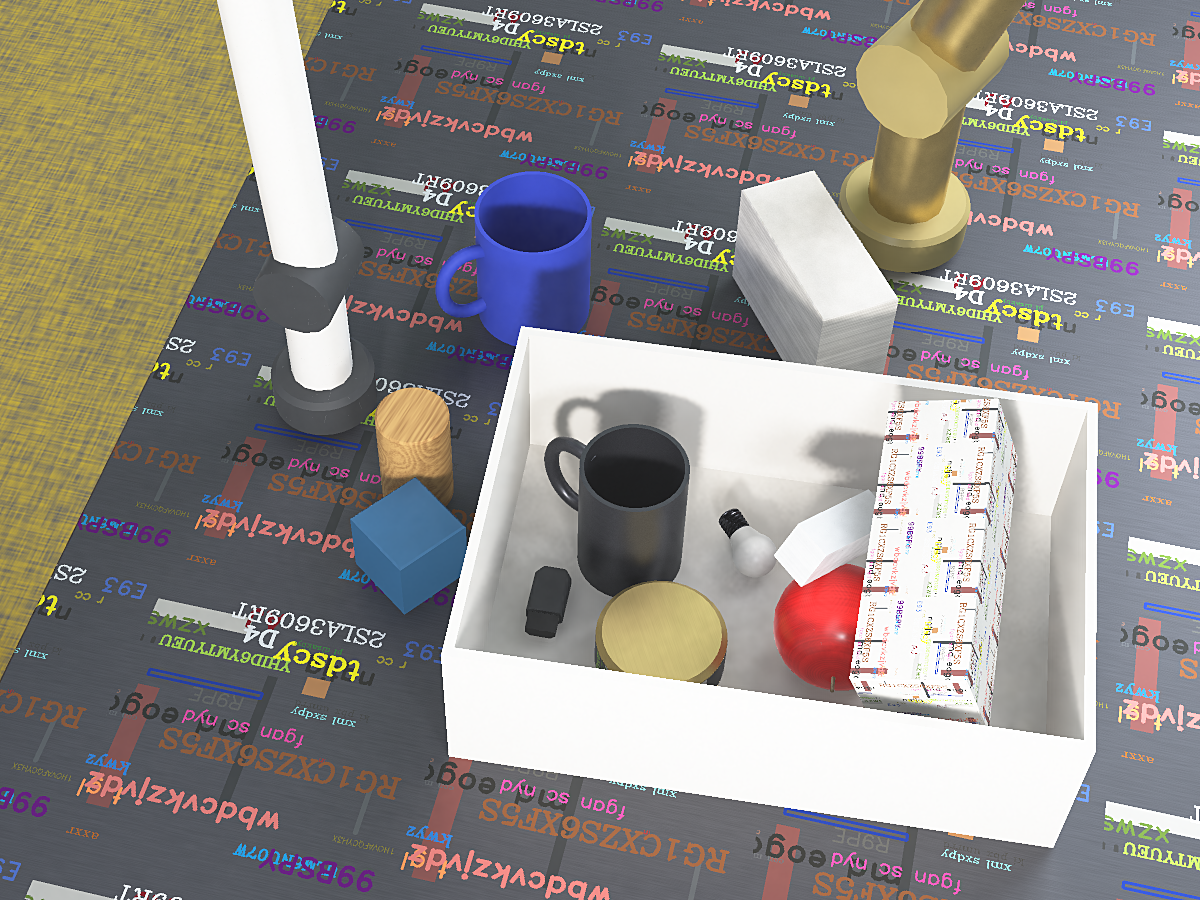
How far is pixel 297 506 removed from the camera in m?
1.377

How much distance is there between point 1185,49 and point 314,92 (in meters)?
0.735

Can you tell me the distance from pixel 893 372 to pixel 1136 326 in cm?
19.4

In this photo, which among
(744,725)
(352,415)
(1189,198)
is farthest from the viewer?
(1189,198)

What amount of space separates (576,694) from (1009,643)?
31.8 centimetres

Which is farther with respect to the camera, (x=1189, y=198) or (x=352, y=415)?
(x=1189, y=198)

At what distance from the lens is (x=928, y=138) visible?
4.721 ft

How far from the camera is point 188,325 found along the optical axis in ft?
4.845

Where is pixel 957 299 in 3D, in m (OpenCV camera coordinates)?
(0.271, -0.114, 1.510)

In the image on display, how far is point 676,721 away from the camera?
1183 millimetres

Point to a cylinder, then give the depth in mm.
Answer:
(415, 442), 1308 mm

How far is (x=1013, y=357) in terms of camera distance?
1475mm

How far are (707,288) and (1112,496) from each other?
1.108 ft

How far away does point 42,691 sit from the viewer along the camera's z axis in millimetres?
1283

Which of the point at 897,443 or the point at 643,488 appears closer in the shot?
the point at 897,443

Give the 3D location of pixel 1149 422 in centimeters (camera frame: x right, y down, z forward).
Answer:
(39.7, -2.0, 144.0)

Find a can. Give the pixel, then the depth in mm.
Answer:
[662,634], 1275 mm

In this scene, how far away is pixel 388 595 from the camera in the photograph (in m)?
1.329

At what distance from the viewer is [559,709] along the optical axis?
119.3 cm
